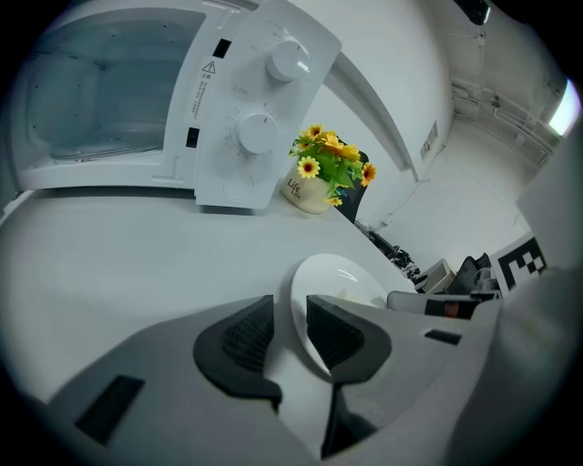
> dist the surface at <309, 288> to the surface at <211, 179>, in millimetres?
About 153 millimetres
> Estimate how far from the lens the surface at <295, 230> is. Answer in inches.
About 8.5 inches
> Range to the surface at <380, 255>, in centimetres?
About 28.8 centimetres
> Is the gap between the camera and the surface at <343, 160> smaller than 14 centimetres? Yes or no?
No
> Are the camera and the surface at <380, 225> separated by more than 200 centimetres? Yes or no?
Yes
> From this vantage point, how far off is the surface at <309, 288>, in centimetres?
About 13.0 centimetres
